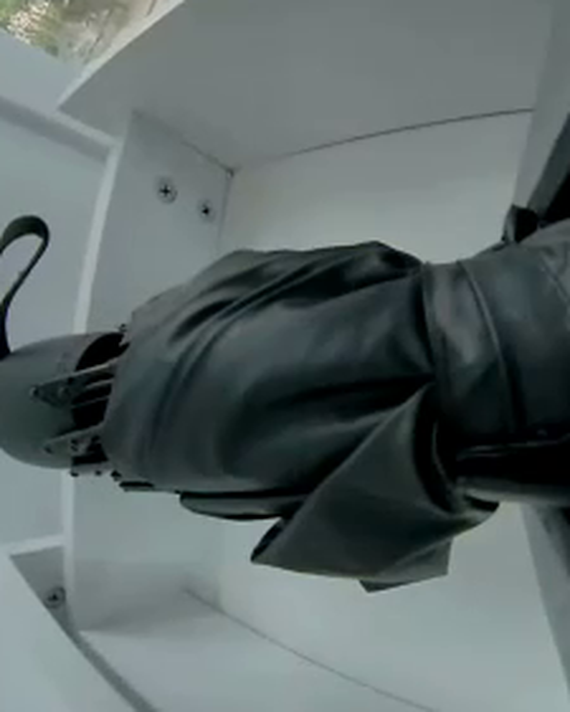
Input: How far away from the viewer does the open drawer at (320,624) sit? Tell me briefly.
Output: Its depth is about 18 centimeters.
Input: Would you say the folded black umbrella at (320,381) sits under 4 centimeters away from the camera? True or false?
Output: False
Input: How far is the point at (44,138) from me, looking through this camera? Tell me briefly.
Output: About 45 centimeters.
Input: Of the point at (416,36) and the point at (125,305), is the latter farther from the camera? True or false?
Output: True
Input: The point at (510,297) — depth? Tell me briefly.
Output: Maybe 8 centimeters.
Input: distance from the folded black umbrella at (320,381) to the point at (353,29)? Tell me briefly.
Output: It comes to 14 centimeters.
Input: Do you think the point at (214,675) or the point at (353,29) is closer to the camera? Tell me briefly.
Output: The point at (353,29) is nearer the lens.
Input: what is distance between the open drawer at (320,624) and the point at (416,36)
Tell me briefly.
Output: Best guess: 28 centimeters.
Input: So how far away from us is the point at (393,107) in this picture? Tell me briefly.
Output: Somewhere near 16 centimeters.
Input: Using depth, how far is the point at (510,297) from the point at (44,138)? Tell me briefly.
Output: About 61 centimeters, straight-line.
